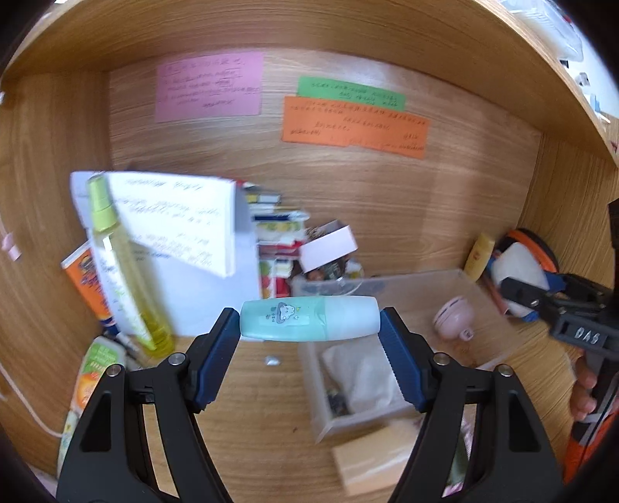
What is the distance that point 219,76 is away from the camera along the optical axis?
22.1cm

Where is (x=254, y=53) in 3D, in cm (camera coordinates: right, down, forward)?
(-6.7, -24.1, 21.0)

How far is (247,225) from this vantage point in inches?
7.28

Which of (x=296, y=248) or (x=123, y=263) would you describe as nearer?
(x=123, y=263)

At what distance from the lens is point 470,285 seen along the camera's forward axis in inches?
11.28

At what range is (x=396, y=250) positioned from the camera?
15.46 inches

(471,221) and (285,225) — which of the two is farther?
(471,221)

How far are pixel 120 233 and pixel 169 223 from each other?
64 millimetres

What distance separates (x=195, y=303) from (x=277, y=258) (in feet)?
0.353

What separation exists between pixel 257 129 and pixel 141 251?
200 mm

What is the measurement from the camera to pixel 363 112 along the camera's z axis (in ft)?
0.879

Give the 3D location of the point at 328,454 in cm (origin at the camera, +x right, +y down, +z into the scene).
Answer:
(1.7, 19.3, 16.4)

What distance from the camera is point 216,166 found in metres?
0.288

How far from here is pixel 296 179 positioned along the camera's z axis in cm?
31.3

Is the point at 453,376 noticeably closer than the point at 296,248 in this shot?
Yes

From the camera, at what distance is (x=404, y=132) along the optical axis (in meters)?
0.288

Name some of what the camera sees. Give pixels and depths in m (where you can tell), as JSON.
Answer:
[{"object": "white jar", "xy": [518, 263]}, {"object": "frosted cap", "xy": [352, 318], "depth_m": 0.103}, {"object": "yellow spray bottle", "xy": [123, 267], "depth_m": 0.167}, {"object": "clear bin", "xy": [410, 283]}]

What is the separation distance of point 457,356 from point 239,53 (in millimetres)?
486
